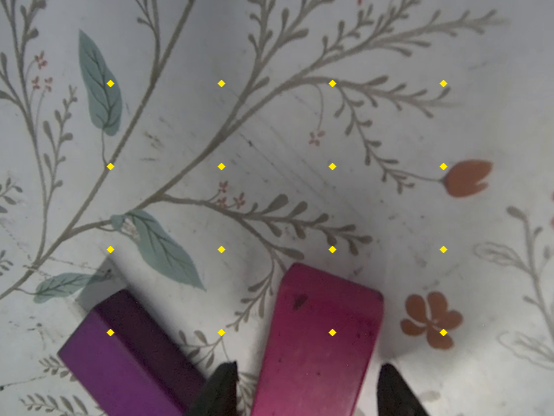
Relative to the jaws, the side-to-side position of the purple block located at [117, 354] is 0.064m left.
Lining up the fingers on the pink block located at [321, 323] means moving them 0.003m right and 0.019m up.
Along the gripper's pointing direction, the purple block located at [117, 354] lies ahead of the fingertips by 0.013m.
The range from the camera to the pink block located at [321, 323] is 0.089m.
